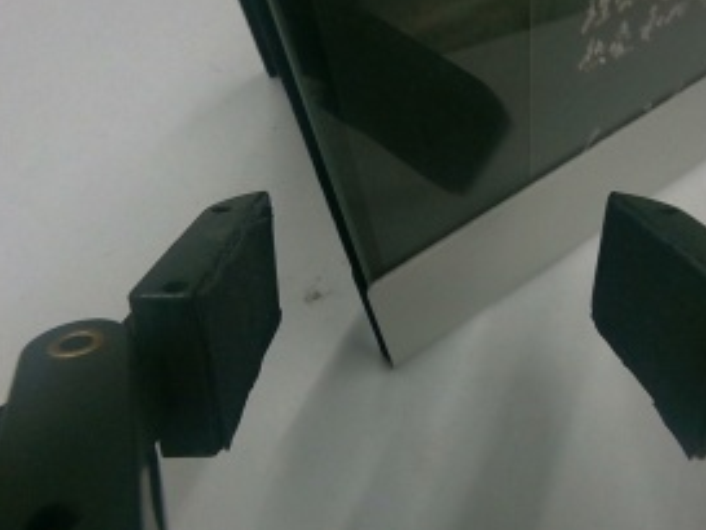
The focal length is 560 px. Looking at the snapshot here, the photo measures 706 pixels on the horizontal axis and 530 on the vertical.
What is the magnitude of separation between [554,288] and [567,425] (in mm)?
31

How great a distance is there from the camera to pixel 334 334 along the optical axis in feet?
0.41

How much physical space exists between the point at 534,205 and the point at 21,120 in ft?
0.48

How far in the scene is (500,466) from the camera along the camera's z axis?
0.11 m

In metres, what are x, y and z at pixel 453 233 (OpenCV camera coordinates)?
(0.018, -0.006, 0.100)

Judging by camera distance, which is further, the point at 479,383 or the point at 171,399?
the point at 479,383

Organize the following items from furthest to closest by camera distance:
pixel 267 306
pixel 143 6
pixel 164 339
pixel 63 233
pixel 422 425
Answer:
pixel 143 6 → pixel 63 233 → pixel 422 425 → pixel 267 306 → pixel 164 339

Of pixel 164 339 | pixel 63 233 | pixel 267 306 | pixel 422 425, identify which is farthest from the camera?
pixel 63 233

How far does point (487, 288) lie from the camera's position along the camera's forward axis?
0.12 metres

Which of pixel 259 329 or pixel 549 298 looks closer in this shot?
pixel 259 329

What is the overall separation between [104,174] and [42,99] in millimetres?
38

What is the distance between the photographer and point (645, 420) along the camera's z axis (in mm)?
110

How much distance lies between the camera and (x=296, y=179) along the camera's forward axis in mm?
147

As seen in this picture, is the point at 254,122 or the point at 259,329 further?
the point at 254,122

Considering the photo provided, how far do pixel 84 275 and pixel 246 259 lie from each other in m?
0.07

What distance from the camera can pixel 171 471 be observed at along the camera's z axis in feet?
0.38

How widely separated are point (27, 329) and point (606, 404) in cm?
13.0

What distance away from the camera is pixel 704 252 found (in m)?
0.07

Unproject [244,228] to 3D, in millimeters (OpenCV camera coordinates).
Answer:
(-16, -6, 88)

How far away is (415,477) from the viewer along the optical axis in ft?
0.36

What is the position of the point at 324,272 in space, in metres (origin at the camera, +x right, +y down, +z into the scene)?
(-0.006, 0.002, 0.133)

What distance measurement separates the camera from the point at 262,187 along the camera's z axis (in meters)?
0.15
